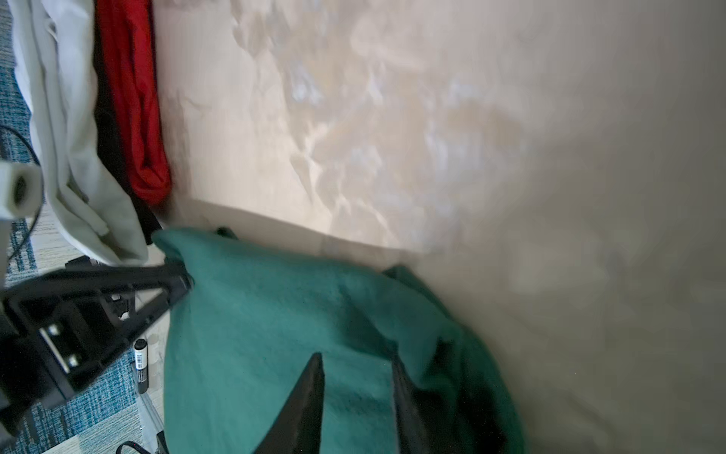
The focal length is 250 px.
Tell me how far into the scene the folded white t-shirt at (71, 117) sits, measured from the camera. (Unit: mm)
185 millimeters.
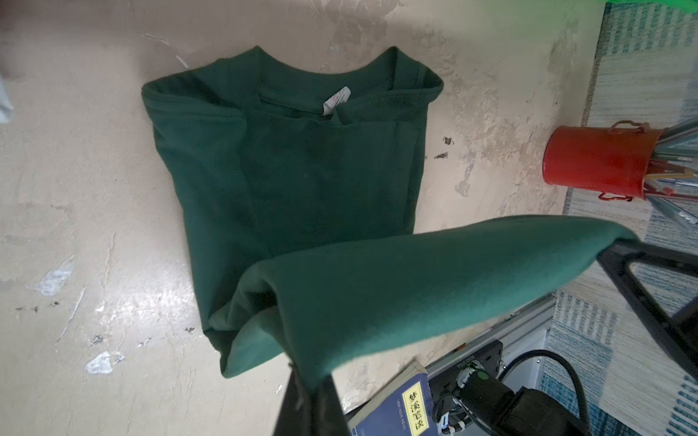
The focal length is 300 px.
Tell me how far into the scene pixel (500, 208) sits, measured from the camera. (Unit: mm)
485 millimeters.
